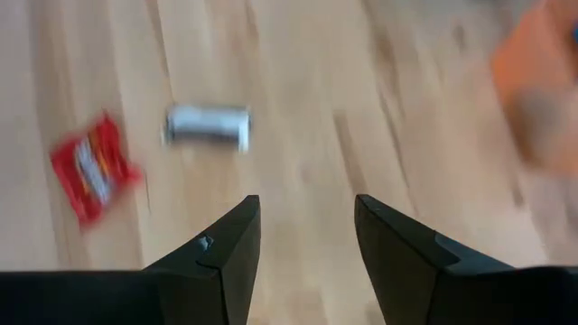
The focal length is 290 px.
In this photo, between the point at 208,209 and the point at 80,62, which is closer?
the point at 208,209

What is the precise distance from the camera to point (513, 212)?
0.747 feet

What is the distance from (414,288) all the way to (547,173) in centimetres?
24.0

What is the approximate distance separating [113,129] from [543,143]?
1.092 feet

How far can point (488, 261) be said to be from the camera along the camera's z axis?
0.203ft

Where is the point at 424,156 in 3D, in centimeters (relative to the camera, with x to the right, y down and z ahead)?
(11.2, -0.3, 23.8)

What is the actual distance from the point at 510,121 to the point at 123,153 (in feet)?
1.06

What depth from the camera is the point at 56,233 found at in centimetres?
24.2

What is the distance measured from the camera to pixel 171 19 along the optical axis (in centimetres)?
26.9

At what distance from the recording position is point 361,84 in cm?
25.0

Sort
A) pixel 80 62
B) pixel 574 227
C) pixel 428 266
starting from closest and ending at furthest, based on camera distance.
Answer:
pixel 428 266
pixel 574 227
pixel 80 62

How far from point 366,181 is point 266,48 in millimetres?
144

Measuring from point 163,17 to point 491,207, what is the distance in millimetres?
326

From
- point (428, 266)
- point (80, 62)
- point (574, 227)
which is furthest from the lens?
point (80, 62)

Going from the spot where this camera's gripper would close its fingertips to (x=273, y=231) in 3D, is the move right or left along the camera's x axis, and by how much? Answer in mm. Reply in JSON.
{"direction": "left", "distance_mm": 22}

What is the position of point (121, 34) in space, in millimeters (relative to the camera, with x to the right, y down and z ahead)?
(-154, -116, 269)

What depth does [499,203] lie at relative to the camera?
229 mm

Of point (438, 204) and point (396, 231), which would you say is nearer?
point (396, 231)

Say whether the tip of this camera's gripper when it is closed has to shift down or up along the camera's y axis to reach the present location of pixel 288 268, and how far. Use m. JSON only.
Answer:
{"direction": "down", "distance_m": 0.066}

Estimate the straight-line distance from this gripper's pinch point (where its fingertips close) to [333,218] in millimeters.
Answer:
131

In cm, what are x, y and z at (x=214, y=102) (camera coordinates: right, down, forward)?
(-6.3, -5.0, 25.4)

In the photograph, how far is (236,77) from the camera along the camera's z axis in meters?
0.26

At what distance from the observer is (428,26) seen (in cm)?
25.6

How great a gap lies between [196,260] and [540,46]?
24.6 centimetres

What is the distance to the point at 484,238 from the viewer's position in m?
0.23

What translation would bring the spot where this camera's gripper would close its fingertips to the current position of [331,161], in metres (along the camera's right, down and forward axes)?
(0.026, -0.018, 0.132)

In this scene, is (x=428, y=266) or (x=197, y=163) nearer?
(x=428, y=266)
